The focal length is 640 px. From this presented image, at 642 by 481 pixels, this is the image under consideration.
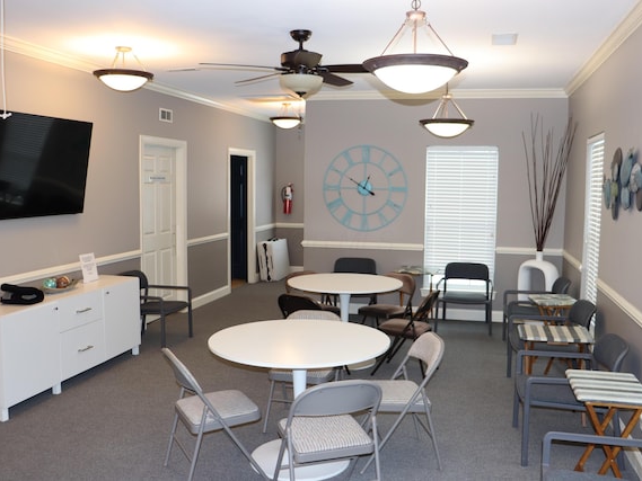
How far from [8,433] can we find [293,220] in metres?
7.46

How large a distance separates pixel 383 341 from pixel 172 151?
4831 mm

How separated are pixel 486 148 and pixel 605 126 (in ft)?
8.16

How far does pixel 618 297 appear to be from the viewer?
4252 mm

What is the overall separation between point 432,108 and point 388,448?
4.61 m

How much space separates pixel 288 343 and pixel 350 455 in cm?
83

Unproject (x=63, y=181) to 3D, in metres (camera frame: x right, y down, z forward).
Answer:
(-2.24, -0.51, 5.56)

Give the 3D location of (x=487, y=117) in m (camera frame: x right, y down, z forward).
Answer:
(1.94, -1.43, 7.41)

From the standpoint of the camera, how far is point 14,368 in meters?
4.40

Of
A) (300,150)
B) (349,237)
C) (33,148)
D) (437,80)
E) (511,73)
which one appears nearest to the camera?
(437,80)

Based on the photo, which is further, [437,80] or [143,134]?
[143,134]

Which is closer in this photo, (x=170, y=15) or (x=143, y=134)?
(x=170, y=15)

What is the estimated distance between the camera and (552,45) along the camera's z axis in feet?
16.3

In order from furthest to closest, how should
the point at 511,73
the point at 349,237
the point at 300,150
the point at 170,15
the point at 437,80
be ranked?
the point at 300,150 > the point at 349,237 > the point at 511,73 > the point at 170,15 > the point at 437,80

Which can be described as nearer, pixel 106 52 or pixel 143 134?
pixel 106 52

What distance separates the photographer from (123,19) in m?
4.36

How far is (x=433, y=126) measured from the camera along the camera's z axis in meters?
6.04

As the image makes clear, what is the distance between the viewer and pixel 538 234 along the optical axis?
7076 millimetres

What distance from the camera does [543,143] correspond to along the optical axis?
287 inches

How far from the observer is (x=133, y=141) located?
6732 millimetres

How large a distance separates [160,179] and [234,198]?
2.97 metres

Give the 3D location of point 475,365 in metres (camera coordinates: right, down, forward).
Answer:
(1.40, 1.14, 5.80)

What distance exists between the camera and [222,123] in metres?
8.88
